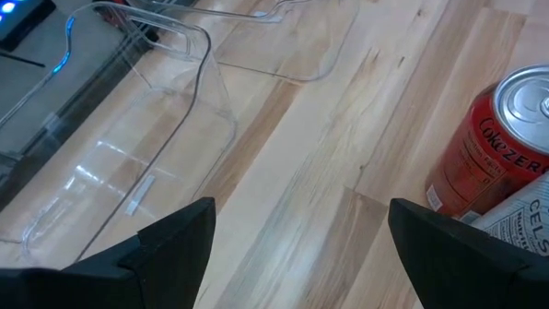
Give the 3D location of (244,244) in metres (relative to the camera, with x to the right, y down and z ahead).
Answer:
(-0.026, 0.080, 0.261)

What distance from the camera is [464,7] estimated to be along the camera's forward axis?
13.30 inches

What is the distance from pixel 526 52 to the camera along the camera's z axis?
0.296 meters

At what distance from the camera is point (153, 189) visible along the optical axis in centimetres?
30.5

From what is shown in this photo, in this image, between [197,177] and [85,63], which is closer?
[197,177]

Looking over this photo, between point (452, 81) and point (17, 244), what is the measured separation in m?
0.477

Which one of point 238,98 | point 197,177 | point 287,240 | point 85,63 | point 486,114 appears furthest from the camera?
point 85,63

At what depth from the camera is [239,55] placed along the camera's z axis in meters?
0.370

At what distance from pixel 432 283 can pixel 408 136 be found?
8.69 inches

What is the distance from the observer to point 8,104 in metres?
1.767

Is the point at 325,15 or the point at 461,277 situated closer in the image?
the point at 461,277

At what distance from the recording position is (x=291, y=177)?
11.13 inches

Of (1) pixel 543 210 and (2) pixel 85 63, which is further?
(2) pixel 85 63

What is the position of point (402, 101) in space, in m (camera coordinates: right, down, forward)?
(0.127, -0.052, 0.297)

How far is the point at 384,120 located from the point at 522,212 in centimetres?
19.0

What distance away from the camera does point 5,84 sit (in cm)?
185.9

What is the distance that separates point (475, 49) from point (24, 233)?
0.511 metres

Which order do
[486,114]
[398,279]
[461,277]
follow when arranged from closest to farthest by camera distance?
1. [461,277]
2. [486,114]
3. [398,279]

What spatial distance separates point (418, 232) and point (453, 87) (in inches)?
10.37

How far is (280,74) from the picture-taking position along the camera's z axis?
0.344m

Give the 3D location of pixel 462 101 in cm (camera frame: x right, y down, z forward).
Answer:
(18.1, -5.0, 28.5)

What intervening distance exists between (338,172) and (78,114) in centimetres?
32.1

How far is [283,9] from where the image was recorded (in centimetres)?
39.5
